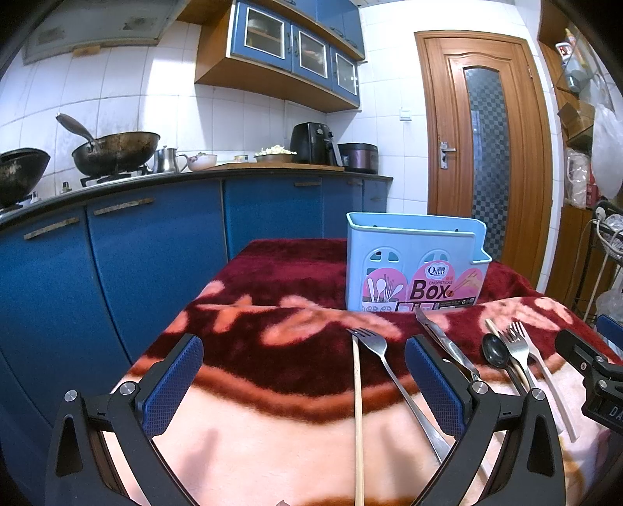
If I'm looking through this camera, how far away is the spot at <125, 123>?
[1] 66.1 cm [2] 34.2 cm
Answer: 1
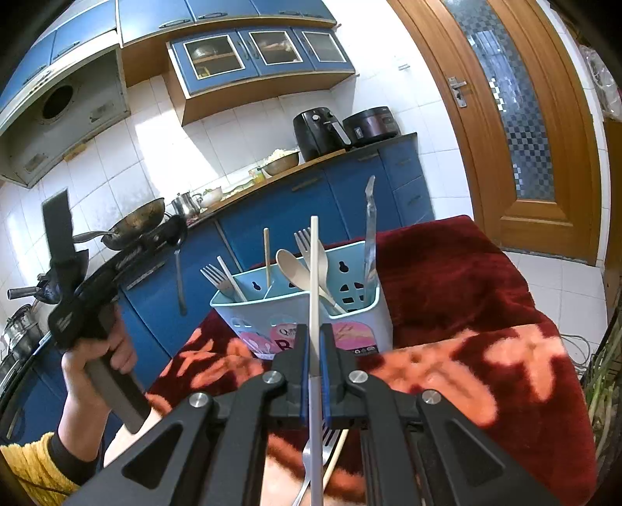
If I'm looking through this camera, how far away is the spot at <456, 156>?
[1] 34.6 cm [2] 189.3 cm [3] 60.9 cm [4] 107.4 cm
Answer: 4
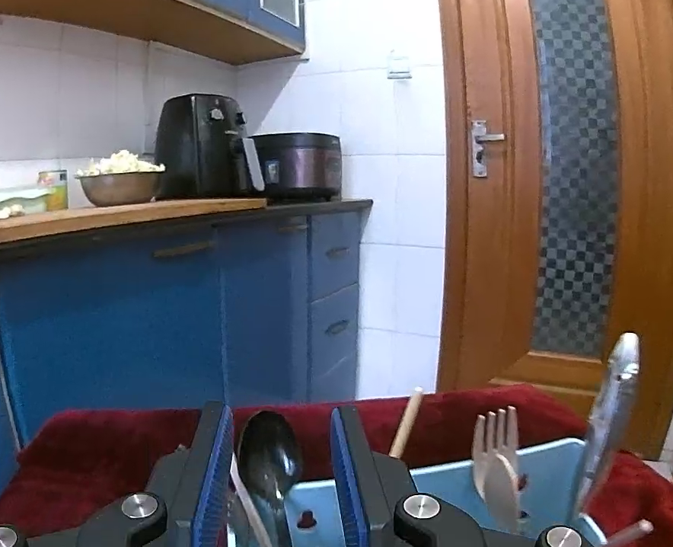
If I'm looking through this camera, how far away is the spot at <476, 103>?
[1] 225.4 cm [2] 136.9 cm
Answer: 2
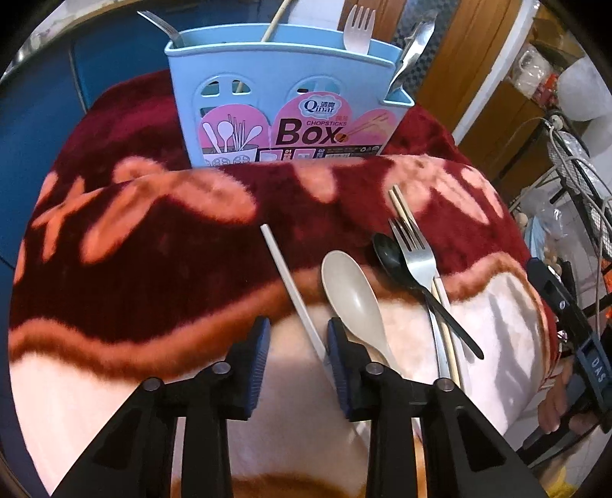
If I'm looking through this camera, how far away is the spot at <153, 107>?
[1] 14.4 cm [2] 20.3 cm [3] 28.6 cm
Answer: 2
